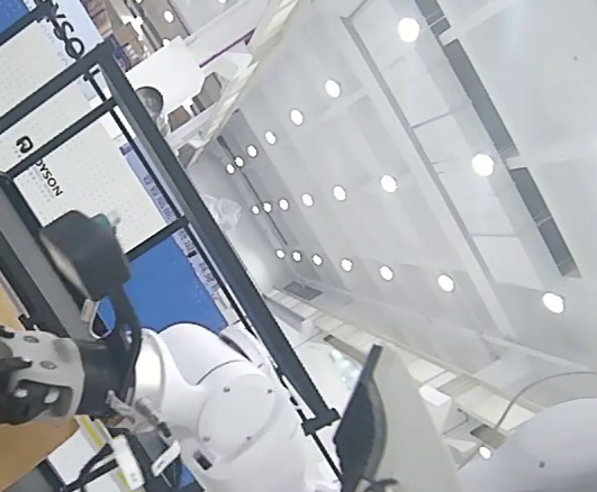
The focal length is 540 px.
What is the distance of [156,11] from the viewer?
5.911 metres

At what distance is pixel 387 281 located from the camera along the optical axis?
6.864 m

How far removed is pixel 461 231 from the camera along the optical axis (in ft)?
20.320

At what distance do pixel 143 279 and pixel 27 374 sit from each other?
2.769 metres

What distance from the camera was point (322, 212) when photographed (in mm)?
6604

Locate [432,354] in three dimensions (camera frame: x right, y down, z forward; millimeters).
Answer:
(1513, 1273, 6938)

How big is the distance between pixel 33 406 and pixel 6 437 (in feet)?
0.489

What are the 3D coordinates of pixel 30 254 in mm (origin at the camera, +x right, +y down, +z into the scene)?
(-522, 5, 1006)

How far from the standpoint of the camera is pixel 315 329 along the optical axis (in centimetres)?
639.1

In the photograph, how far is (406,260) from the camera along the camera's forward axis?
22.412 ft

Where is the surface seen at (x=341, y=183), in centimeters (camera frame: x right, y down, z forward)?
(43.4, -67.2, 656.2)

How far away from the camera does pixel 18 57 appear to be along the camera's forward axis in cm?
281.1

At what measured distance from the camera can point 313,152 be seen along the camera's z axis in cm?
646.9

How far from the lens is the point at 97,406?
1.161ft
